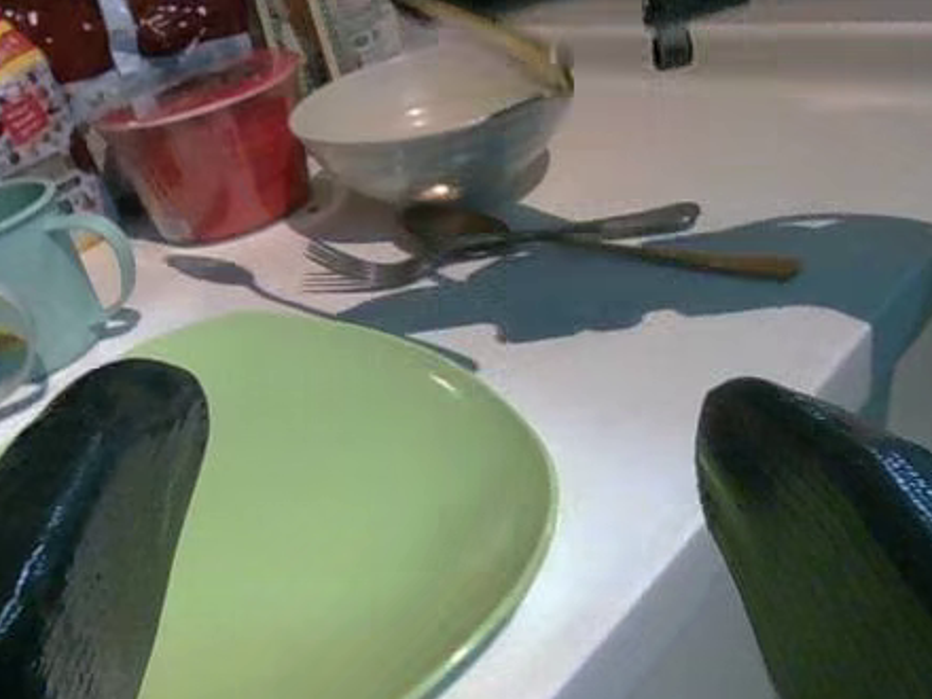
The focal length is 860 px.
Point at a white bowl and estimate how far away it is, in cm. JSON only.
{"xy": [416, 145], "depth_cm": 39.9}
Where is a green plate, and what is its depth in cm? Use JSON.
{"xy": [428, 467], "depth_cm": 28.9}
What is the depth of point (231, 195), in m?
0.492
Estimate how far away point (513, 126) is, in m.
0.401
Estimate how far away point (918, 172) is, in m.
0.389
